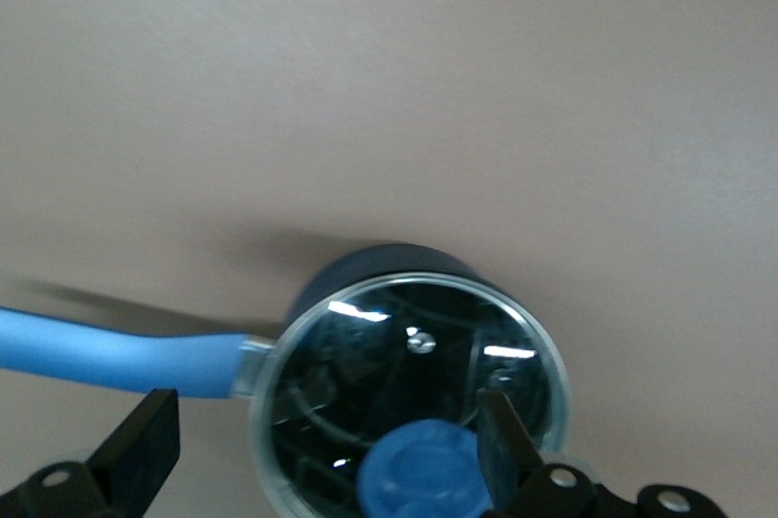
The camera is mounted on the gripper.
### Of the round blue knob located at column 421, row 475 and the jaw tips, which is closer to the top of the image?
The jaw tips are closer to the top edge than the round blue knob located at column 421, row 475.

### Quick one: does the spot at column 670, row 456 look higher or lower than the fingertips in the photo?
The spot at column 670, row 456 is lower in the photo.

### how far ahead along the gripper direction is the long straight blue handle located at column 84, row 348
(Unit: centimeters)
Roughly 8.8 cm ahead of the tips.

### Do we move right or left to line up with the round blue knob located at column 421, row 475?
Right, judging by the image.

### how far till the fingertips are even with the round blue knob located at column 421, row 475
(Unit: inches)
About 2.0 in, forward only.

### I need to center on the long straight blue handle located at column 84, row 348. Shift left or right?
Left, as far as I can tell.

